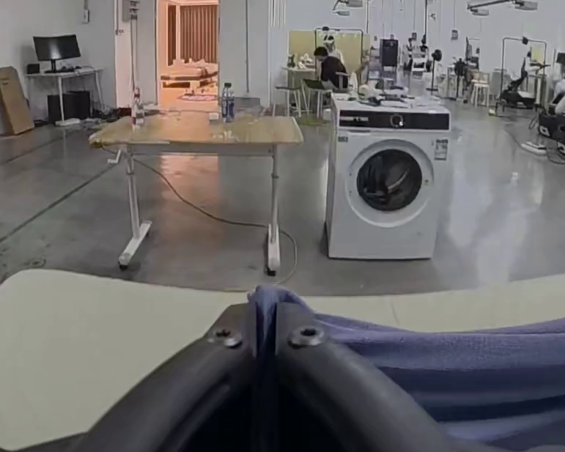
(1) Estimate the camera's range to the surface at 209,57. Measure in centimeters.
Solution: 680.0
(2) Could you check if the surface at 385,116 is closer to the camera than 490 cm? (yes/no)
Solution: Yes.
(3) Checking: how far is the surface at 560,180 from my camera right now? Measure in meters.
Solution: 3.589
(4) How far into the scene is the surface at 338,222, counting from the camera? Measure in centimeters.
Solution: 221.4
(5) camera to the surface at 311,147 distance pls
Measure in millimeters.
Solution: 4746
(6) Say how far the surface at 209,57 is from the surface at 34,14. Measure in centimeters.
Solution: 312.2
